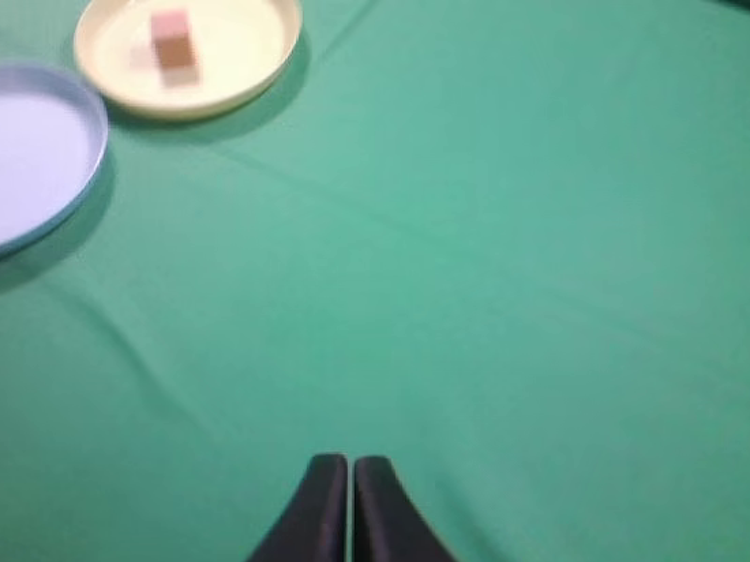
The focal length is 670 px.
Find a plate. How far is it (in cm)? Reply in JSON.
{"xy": [244, 56], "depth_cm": 57.1}
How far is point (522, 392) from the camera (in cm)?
42.7
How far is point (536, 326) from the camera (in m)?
0.45
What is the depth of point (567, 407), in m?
0.42
